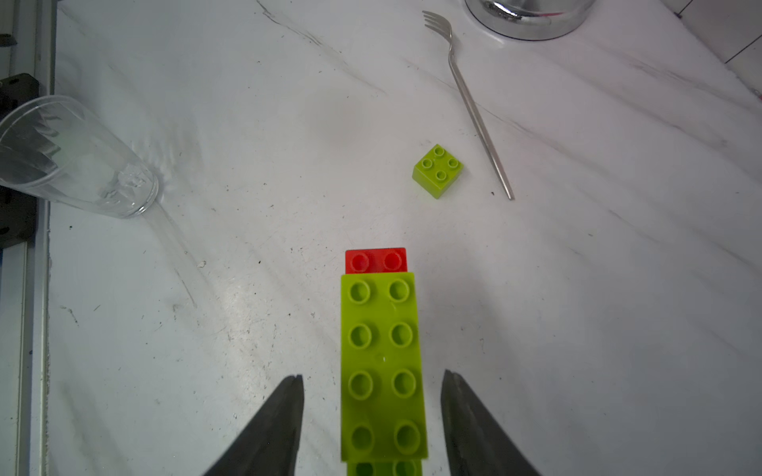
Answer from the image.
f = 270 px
Lining the jaws up with the fork at pixel (474, 111) requires a translation of 4 in to the right and 3 in up.
The z-distance from the camera to the fork at pixel (474, 111) is 11 in.
